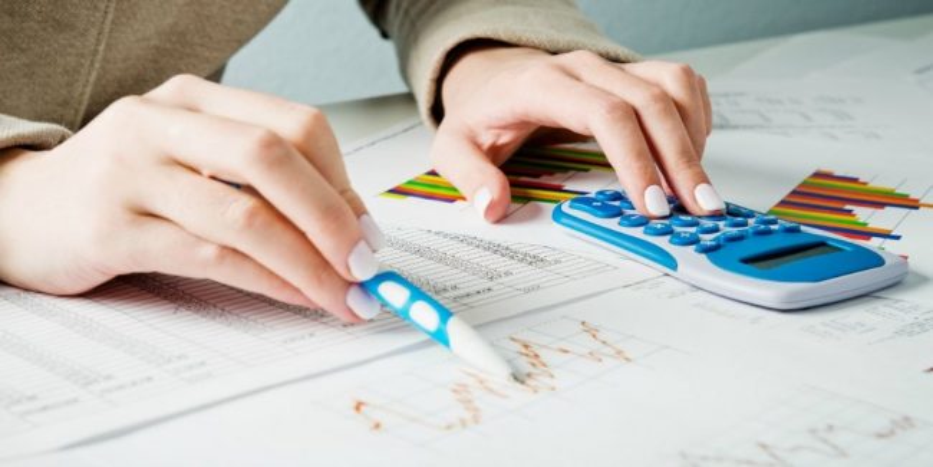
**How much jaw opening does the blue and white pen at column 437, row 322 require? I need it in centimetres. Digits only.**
1.0

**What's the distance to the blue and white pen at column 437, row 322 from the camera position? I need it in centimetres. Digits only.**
51.1

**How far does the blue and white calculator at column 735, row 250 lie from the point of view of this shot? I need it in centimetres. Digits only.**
57.2

